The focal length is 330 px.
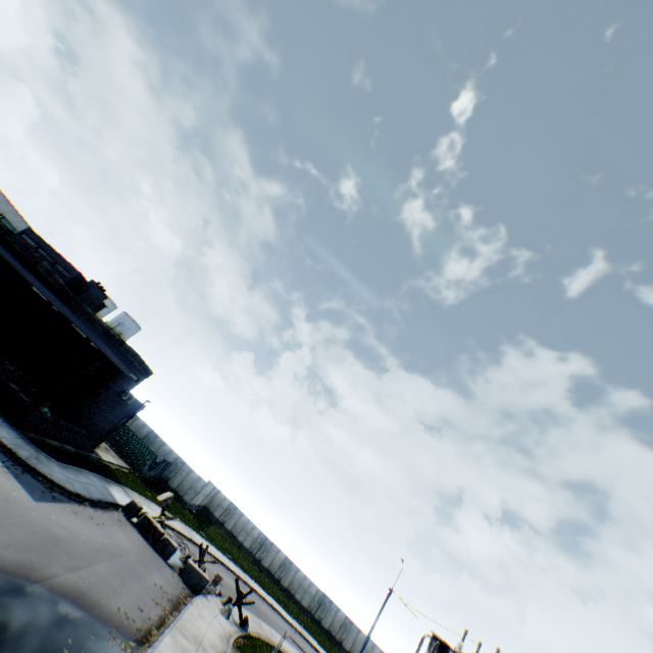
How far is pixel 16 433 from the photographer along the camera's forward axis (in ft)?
56.8

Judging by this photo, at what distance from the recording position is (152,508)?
26.5m

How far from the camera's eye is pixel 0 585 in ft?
28.6

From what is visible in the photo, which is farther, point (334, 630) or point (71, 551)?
point (334, 630)

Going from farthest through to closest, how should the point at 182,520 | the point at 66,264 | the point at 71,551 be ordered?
1. the point at 182,520
2. the point at 66,264
3. the point at 71,551

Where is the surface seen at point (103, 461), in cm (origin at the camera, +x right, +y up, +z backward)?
(-1870, -1134, -2739)

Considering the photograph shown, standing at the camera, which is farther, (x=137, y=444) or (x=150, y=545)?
(x=137, y=444)

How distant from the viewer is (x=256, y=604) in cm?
2867

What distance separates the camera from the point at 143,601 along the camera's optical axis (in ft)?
45.5

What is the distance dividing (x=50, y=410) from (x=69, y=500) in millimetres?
8243

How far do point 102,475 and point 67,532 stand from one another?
11318 mm

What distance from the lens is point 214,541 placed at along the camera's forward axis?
36281 millimetres

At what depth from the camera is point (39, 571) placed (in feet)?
33.8

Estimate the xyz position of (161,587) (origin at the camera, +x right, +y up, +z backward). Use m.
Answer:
(-8.27, -13.09, -16.39)

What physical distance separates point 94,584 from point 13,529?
11.5ft

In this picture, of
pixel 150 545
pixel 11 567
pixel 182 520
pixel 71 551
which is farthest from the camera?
pixel 182 520

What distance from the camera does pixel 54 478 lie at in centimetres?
1642

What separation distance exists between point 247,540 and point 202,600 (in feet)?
107

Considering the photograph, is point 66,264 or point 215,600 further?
point 66,264

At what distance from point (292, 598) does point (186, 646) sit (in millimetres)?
39972

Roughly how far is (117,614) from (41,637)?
407 cm

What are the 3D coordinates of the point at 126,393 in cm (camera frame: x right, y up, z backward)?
(-1567, -522, -2552)

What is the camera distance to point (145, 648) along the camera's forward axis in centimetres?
1130
